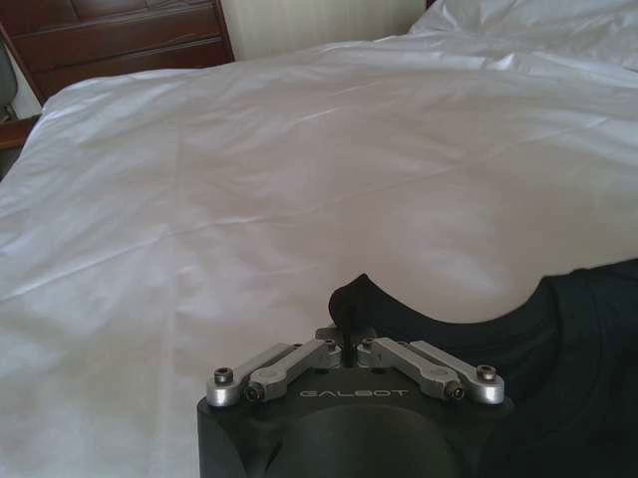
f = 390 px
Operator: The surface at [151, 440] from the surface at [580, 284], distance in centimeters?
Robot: Straight line: 31.1 centimeters.
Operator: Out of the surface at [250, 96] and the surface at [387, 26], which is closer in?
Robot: Looks like the surface at [250, 96].
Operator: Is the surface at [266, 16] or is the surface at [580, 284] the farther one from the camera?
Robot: That's the surface at [266, 16].
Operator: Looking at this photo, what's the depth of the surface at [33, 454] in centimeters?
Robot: That's 24.8 centimeters.
